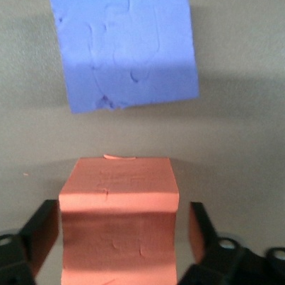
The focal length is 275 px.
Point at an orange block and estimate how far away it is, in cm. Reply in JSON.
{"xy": [119, 189], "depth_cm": 14.2}
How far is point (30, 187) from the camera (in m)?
0.195
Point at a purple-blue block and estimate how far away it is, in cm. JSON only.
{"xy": [125, 37], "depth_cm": 12.4}
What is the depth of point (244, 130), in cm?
19.4
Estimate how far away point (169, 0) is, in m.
0.121
